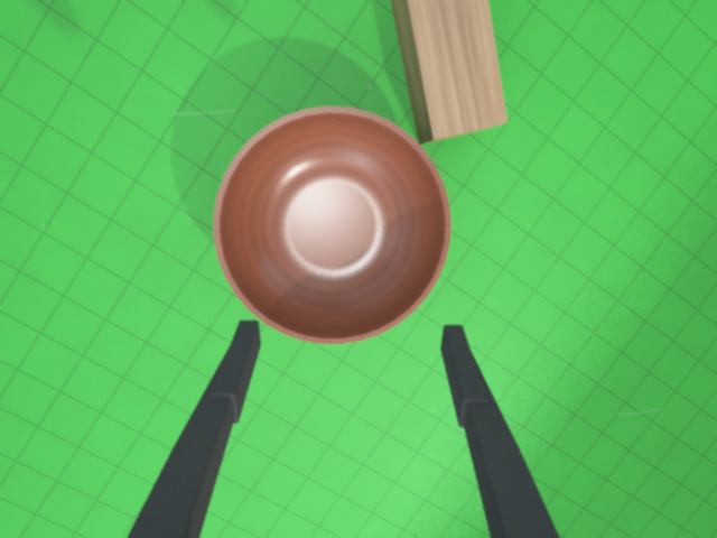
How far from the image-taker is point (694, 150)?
11.03 inches

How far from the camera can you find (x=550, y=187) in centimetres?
27.4

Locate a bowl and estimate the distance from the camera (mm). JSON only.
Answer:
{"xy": [332, 224], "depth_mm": 260}

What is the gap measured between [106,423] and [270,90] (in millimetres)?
210

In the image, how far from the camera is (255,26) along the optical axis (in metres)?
0.241

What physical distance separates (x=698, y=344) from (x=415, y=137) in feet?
0.757

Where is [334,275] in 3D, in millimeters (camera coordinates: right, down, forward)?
(-14, 4, 265)

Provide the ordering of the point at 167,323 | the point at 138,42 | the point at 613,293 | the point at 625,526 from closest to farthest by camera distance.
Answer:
1. the point at 138,42
2. the point at 167,323
3. the point at 613,293
4. the point at 625,526

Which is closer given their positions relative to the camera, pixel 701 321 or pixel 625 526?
pixel 701 321

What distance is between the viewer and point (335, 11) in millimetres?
244

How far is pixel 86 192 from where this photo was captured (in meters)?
0.246

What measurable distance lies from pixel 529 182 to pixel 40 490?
0.337 meters

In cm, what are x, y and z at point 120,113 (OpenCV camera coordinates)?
(-12.3, -8.0, 24.1)

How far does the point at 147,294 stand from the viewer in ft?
0.851

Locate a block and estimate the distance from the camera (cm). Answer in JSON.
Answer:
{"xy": [449, 66], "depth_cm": 22.6}

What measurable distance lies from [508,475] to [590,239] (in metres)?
0.216

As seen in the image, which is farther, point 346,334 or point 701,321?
point 701,321

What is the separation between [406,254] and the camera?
0.259 meters

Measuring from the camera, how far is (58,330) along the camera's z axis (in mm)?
257
